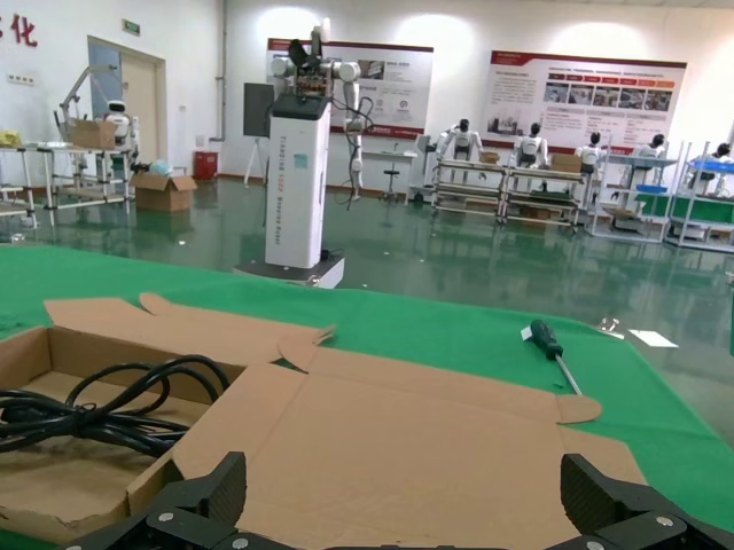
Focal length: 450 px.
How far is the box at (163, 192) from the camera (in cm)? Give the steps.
True span ~ 62.3 cm
Edges: (136, 190), (192, 195)
Apparent span = sqrt((192 - 136)**2 + (195 - 190)**2) = 56 px
Depth = focal length * true span / apparent span = 450 * 62.3 / 56 = 500.6 cm
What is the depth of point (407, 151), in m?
6.48
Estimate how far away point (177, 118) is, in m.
6.27
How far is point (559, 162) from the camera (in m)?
5.87
